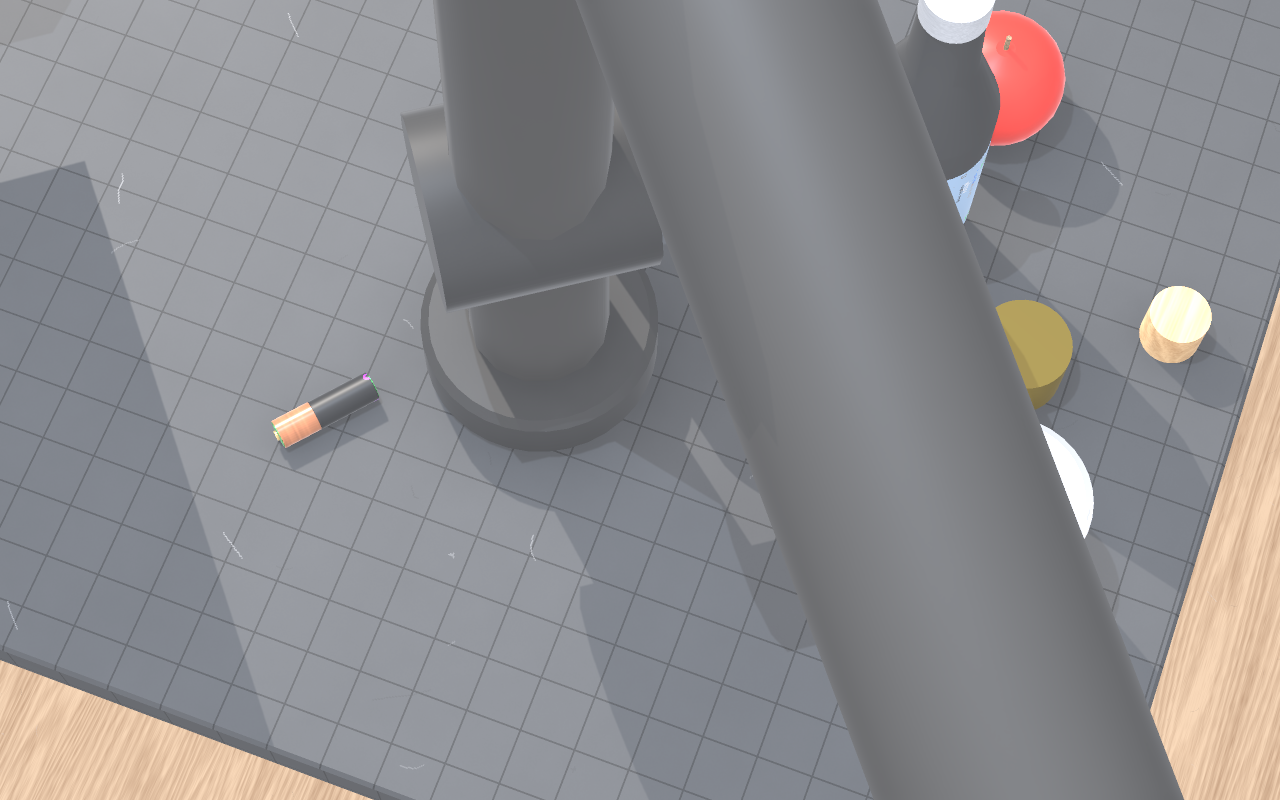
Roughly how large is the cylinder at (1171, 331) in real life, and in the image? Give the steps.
True size ≈ 3.7 cm
Opposite edges: (1158, 359), (1192, 290)
Apparent size = √((1192 − 1158)² + (359 − 290)²) = 77 px
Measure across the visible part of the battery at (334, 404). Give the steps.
True size ≈ 5.2 cm
Opposite edges: (275, 436), (373, 384)
Apparent size = √((373 − 275)² + (436 − 384)²) = 111 px
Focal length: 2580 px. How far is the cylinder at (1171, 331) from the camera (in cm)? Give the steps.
Depth = focal length × true size / apparent size = 2580 × 3.7 / 77 = 124.0 cm
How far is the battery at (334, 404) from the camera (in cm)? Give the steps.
Depth = focal length × true size / apparent size = 2580 × 5.2 / 111 = 120.9 cm
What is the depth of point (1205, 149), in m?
1.271
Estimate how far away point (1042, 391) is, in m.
1.198
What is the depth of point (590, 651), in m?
1.176
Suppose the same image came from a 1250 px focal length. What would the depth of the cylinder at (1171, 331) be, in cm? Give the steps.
Depth = focal length × true size / apparent size = 1250 × 3.7 / 77 = 60.1 cm
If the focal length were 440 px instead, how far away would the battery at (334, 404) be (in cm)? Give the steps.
Depth = focal length × true size / apparent size = 440 × 5.2 / 111 = 20.6 cm
